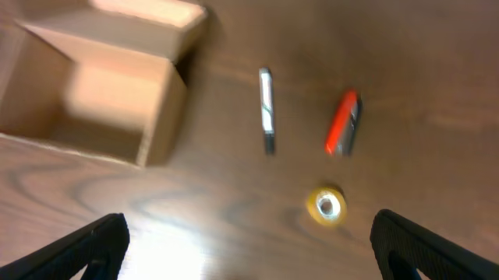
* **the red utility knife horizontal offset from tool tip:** right 15.5cm
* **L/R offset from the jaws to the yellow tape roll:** right 12.3cm
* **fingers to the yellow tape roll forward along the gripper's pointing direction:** 24.8cm
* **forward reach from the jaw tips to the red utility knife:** 30.7cm
